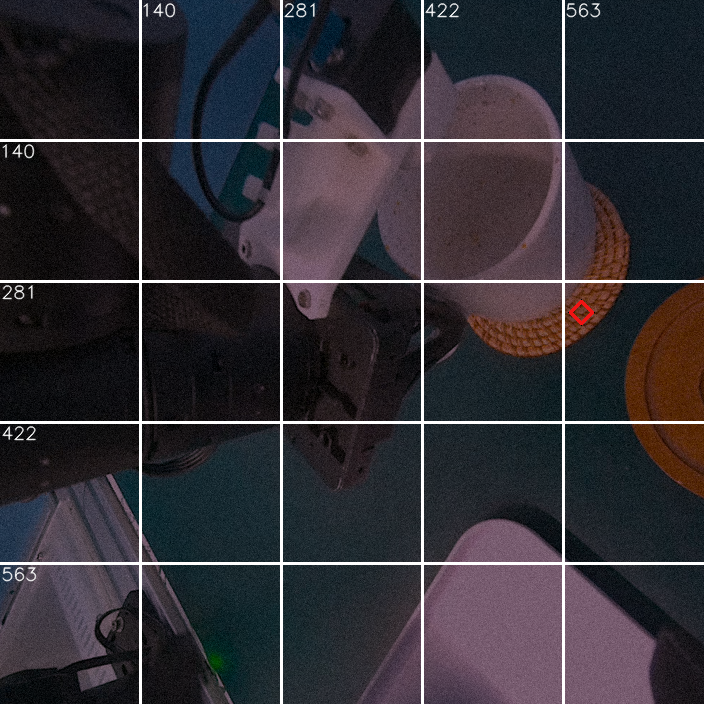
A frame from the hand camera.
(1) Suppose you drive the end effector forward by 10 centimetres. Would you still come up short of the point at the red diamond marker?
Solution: yes
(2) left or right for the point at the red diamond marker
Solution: The point at the red diamond marker? right.
